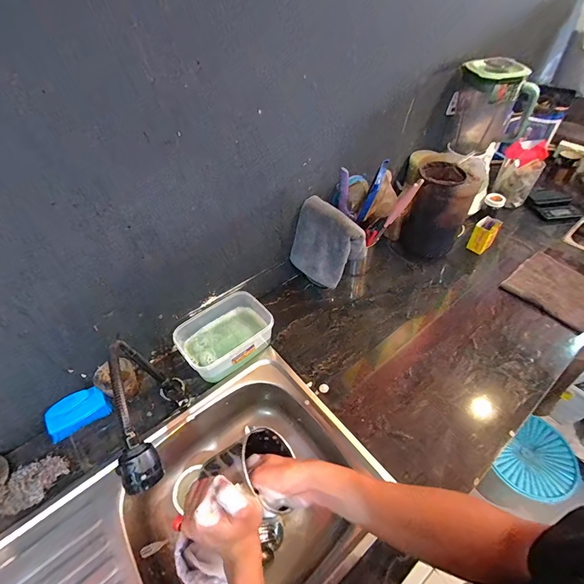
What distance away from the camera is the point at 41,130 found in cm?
42.2

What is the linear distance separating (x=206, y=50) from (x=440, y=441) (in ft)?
2.510

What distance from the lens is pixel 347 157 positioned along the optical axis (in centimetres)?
80.8

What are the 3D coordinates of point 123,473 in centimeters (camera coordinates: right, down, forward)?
(-21.0, 22.6, 41.4)

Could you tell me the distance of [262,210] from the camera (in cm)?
72.9

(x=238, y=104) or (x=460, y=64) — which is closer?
(x=238, y=104)

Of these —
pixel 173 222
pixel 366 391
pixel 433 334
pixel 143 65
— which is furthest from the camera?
pixel 433 334

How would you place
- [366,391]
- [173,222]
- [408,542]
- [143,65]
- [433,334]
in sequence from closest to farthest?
[408,542]
[143,65]
[173,222]
[366,391]
[433,334]

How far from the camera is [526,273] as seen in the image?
0.876 metres

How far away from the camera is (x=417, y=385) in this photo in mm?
704

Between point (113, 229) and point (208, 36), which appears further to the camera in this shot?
point (113, 229)

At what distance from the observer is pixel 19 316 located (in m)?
0.528

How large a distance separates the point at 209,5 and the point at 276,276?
0.573 m

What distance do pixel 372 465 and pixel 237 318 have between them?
1.383ft

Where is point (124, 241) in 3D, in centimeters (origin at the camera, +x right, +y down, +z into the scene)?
(-28.2, -8.5, 55.9)

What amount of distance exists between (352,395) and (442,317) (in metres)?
0.326

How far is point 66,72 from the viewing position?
0.404 meters

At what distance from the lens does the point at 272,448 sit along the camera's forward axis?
0.539m

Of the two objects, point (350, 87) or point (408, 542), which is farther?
point (350, 87)

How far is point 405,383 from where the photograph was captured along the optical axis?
704 millimetres

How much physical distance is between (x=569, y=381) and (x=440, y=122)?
0.973 metres

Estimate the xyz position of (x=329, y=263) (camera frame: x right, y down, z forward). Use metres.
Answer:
(0.090, -0.070, 0.801)

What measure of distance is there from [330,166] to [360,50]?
0.761 feet
